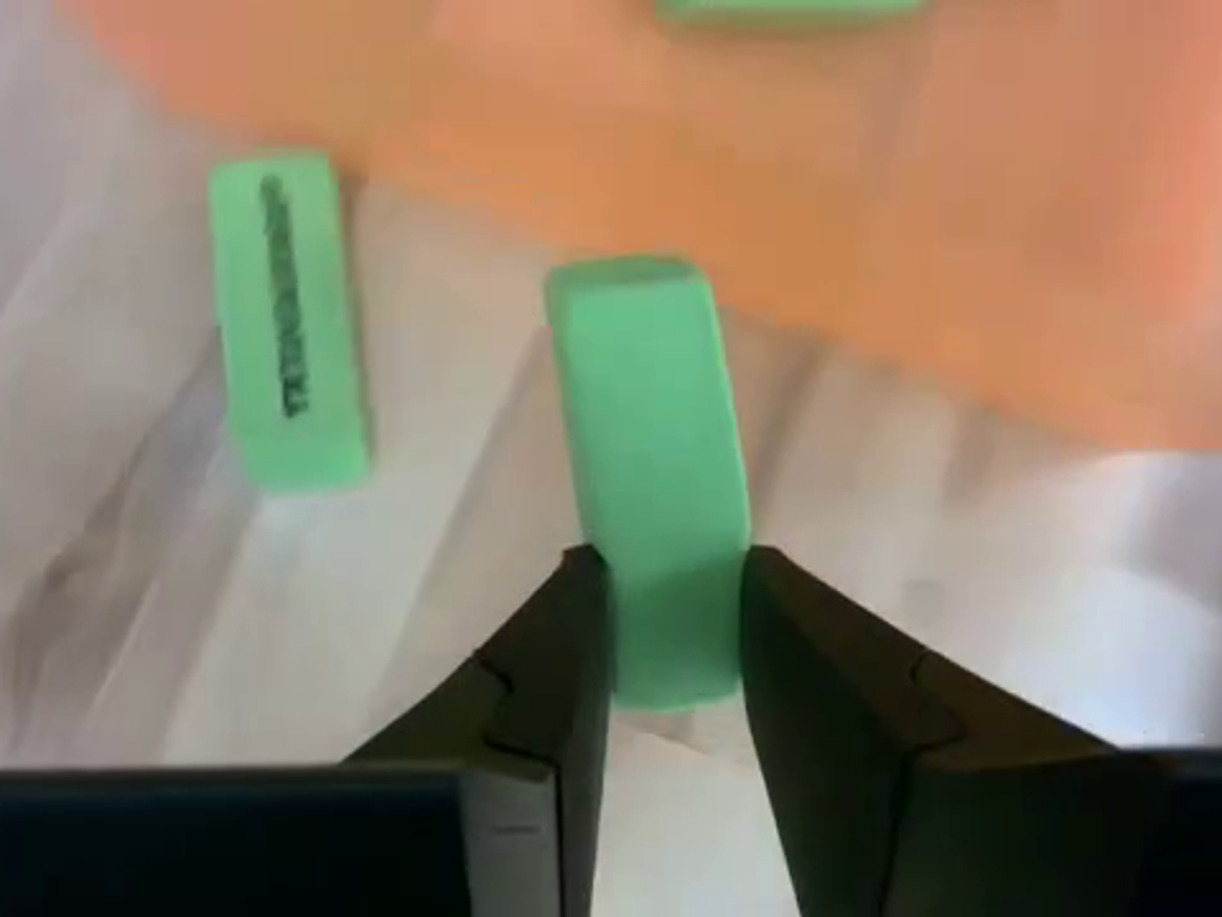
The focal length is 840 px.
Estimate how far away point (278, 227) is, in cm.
14.4
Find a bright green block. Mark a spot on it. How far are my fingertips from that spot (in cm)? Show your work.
Where the fingertips would meet: pixel (688, 599), depth ≈ 10.9 cm
Bright green block: pixel (660, 492), depth ≈ 10.7 cm
Ahead = object depth − fingertip depth = 10.7 − 10.9 = -0.2 cm
Right of the fingertips ≈ -0.4 cm
Down from the fingertips ≈ -1.4 cm
Straight-line distance = √(ahead² + right² + down²) = √((-0.2)² + (-0.4)² + (-1.4)²) = 1.5 cm
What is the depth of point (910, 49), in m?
0.18
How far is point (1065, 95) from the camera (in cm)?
18.0
